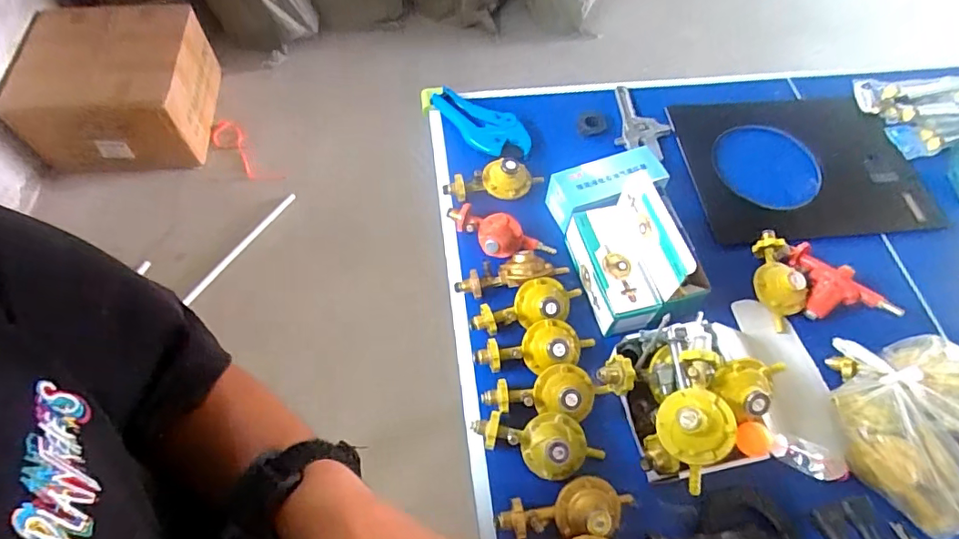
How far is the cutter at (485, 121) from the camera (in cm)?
96.5
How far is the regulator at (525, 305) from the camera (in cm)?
76.2
